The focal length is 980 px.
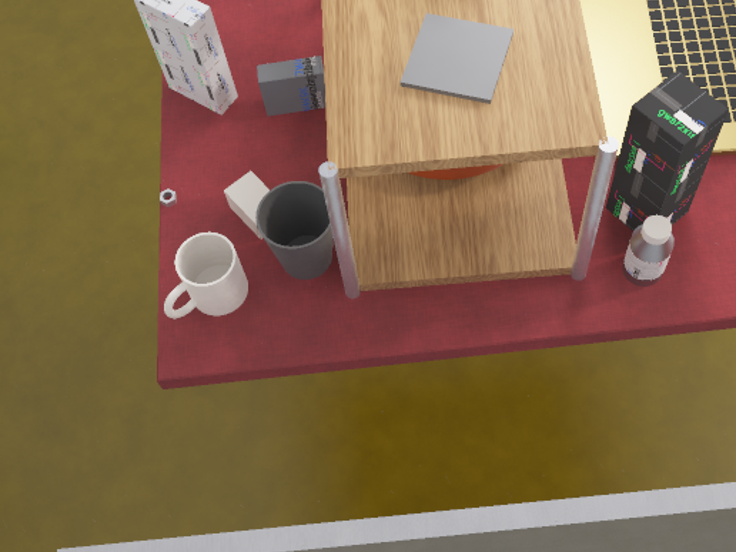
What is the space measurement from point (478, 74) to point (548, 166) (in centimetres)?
27.0

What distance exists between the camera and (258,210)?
43.71 inches

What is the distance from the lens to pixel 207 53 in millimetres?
1207

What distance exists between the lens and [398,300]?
1.155 m

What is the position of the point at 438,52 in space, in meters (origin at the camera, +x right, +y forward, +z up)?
(0.070, 0.985, 0.224)

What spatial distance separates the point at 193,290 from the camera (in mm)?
1112

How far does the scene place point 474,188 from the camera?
3.931ft

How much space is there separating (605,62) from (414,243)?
0.363 metres

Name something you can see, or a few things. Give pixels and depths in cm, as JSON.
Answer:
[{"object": "bottle", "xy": [648, 251], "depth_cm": 107.7}, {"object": "box", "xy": [665, 151], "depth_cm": 101.8}, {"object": "mug", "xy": [206, 267], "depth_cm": 118.8}]

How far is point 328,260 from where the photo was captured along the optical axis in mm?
1165

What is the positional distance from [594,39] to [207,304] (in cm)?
61.4

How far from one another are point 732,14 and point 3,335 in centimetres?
155.6

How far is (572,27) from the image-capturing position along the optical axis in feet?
3.259

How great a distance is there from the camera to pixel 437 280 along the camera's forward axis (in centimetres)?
114.9

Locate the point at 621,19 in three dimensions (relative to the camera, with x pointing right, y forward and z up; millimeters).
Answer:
(335, 1309, 339)
